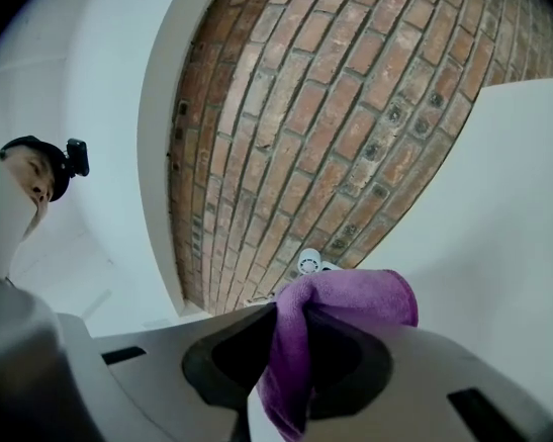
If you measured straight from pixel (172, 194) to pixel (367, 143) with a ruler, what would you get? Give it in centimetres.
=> The distance is about 66 cm.
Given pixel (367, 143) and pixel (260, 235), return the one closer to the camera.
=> Pretty sure it's pixel (367, 143).
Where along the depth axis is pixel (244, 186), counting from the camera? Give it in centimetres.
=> About 43 cm from the camera.
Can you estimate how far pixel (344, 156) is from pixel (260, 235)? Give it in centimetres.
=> The distance is about 33 cm.
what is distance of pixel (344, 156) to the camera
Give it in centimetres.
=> It's about 31 cm away.
